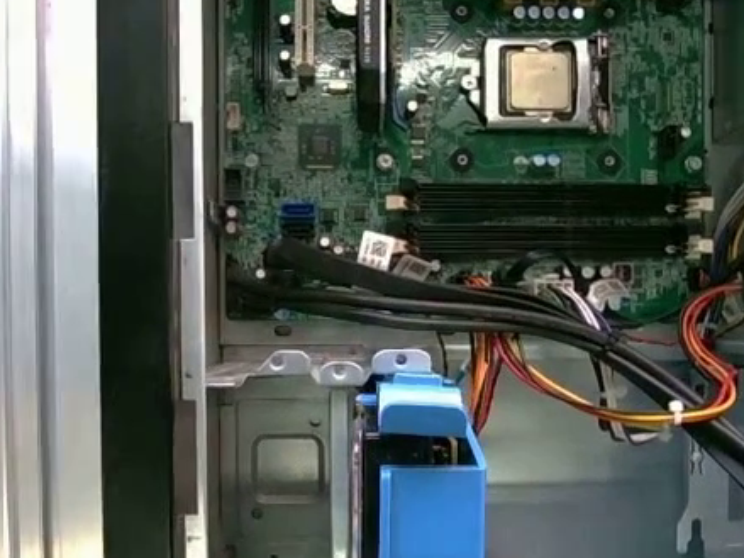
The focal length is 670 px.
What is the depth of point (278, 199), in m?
0.332
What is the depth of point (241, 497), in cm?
34.9
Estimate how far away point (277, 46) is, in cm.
32.9
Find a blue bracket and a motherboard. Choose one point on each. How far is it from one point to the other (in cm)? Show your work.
Blue bracket: pixel (433, 531), depth ~ 12.3 cm
Motherboard: pixel (455, 100), depth ~ 33.5 cm
Gap in the image plane ~ 16.0 cm
Depth gap = 33.5 - 12.3 = 21.2 cm
Straight-line distance = sqrt(gap in the image plane**2 + depth gap**2) = sqrt(16.0**2 + 21.2**2) = 26.6 cm
